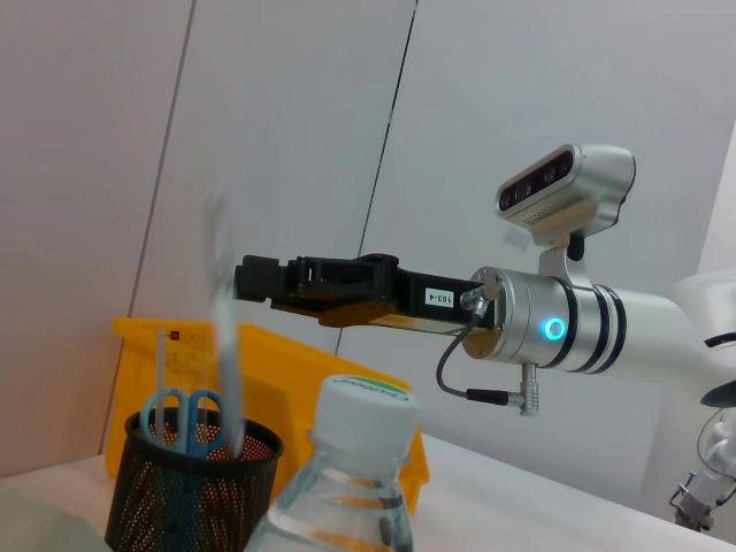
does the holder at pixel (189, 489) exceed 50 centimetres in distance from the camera no
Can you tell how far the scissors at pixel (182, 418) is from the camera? 38.2 centimetres
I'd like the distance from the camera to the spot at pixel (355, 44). 79.2 centimetres
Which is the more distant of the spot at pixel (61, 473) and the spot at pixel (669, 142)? the spot at pixel (669, 142)
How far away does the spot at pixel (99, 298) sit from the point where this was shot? 53.0 centimetres
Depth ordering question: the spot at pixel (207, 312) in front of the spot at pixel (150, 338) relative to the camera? no
